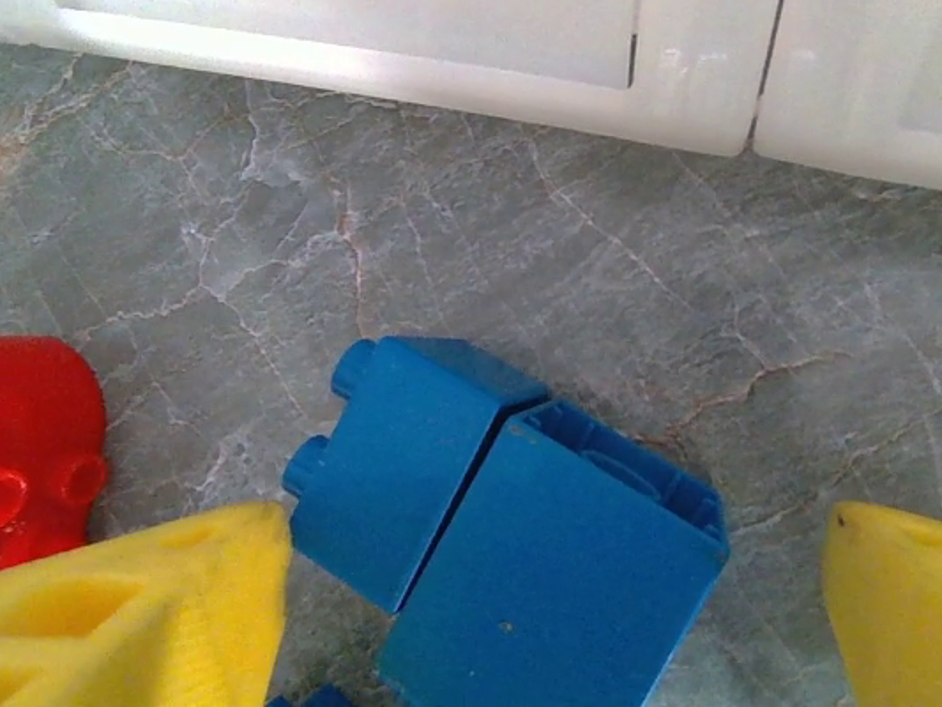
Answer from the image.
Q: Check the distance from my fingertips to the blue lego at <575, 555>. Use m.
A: 0.009 meters
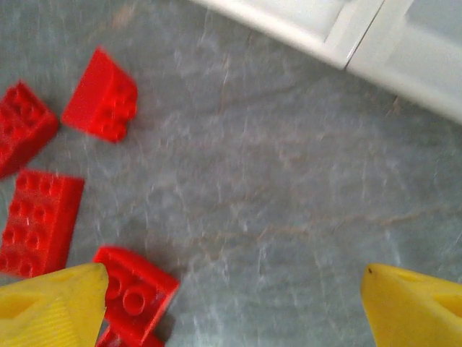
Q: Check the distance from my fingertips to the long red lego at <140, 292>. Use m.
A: 0.084 meters
